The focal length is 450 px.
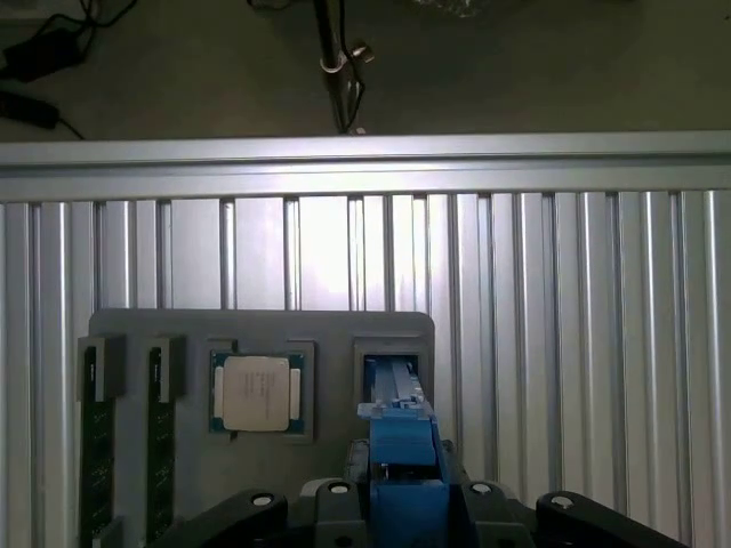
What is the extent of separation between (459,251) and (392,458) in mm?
183

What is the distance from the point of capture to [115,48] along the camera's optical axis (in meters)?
1.104

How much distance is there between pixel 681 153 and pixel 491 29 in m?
0.994

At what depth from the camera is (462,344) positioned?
271 millimetres

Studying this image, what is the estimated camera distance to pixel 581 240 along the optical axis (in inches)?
10.83

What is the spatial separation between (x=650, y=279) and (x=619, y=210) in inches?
1.82

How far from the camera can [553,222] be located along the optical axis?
0.276 metres

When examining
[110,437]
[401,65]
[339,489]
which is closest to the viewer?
[339,489]

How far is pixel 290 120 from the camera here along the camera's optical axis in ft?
3.605

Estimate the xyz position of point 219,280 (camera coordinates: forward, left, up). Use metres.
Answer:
(0.271, 0.087, -0.001)

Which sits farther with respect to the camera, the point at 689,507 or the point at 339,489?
the point at 689,507

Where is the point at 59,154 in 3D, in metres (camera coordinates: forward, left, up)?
(0.272, 0.186, 0.076)

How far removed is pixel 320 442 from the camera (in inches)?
10.32

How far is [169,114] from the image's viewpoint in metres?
1.098

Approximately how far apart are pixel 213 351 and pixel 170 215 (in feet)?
0.288

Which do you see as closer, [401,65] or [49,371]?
[49,371]

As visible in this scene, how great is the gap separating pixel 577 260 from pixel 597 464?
12.4 centimetres

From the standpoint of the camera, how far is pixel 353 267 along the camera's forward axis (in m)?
0.272

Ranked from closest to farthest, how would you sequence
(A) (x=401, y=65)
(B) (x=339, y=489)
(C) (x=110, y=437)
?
(B) (x=339, y=489), (C) (x=110, y=437), (A) (x=401, y=65)

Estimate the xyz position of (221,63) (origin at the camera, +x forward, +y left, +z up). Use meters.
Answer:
(1.106, 0.356, 0.536)

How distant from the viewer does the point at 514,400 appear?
0.887ft

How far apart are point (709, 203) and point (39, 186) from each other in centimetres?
41.5
